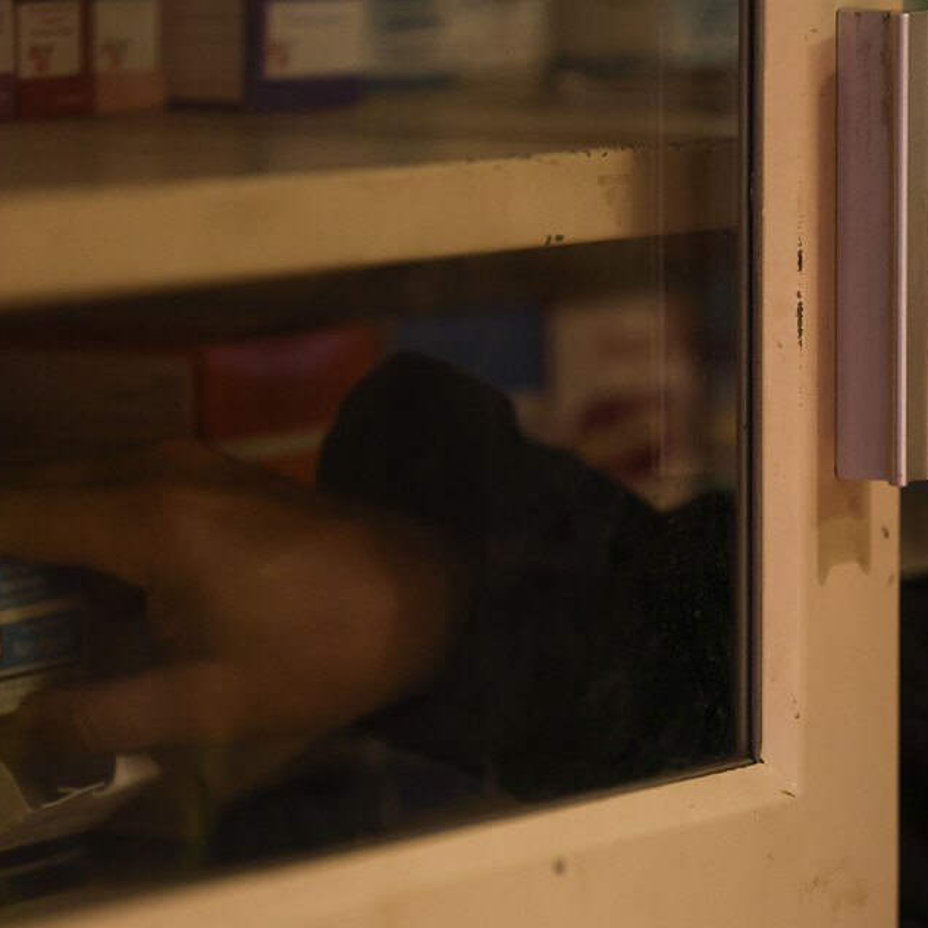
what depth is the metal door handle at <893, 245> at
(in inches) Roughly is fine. 36 in from the camera.
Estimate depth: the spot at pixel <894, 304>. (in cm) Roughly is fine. 91 cm.
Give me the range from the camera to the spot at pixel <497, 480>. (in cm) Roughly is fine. That's 99 cm.
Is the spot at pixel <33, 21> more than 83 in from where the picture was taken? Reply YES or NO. NO
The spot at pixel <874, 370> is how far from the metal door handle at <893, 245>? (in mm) Roughly 41 mm in a straight line.
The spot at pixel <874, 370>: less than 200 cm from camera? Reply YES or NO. YES
